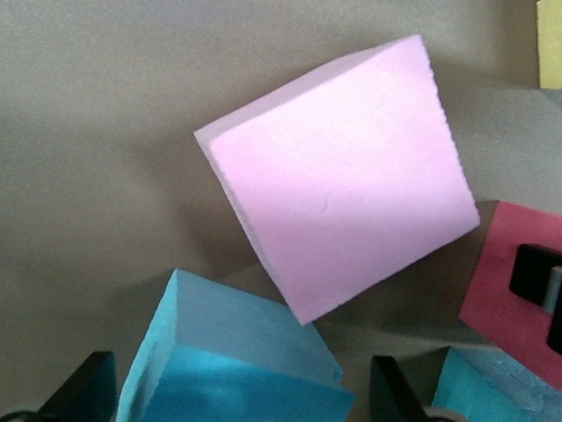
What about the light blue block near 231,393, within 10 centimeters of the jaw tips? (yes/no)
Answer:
yes
